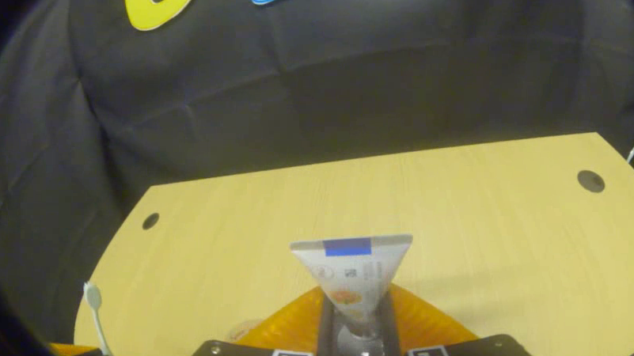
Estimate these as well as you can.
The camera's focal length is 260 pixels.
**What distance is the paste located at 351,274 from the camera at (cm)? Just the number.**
10.6

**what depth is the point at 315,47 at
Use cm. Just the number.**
42.5

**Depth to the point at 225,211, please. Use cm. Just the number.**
45.4

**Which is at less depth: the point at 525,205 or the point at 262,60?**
point at 525,205

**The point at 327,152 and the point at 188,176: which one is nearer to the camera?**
point at 327,152

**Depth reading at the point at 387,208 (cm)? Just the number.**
34.4

